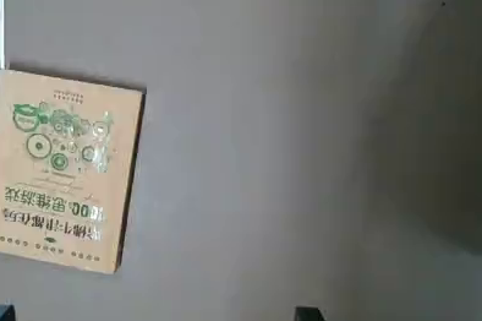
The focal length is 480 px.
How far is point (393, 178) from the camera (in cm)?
55.8
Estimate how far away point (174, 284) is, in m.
0.608
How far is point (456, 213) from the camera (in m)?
0.561
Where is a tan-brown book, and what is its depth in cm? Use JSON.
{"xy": [65, 134], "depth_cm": 56.7}
